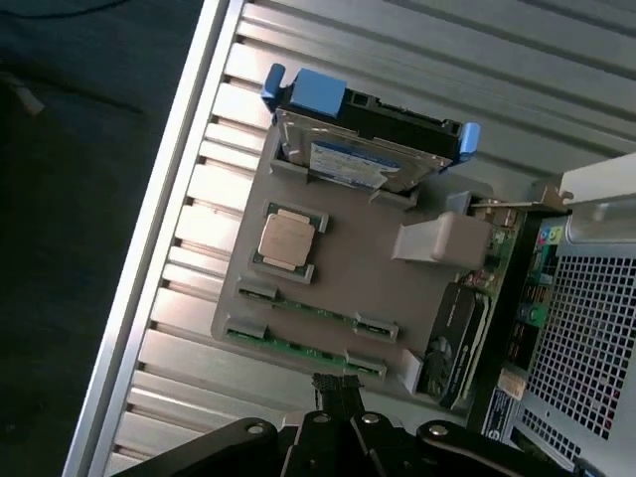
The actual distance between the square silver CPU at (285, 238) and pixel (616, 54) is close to 36.7 cm.
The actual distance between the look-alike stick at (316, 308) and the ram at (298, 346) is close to 3.7 cm.
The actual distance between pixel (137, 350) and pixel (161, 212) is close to 13.0 cm.
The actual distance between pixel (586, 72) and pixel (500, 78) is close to 8.6 cm.
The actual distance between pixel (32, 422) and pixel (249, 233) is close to 127.5 cm.
